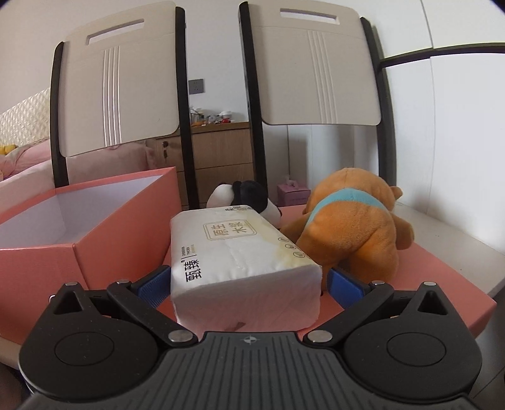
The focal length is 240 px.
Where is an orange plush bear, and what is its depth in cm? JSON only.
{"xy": [350, 227], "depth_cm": 16.5}
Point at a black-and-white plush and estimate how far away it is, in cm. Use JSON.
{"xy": [246, 197], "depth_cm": 26.5}
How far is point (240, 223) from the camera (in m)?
0.183
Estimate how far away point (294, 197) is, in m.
1.102
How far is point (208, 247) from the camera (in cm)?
14.6
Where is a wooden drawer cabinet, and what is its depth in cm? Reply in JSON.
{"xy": [221, 151], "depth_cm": 88.1}
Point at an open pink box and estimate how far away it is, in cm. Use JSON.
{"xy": [95, 240], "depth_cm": 12.4}
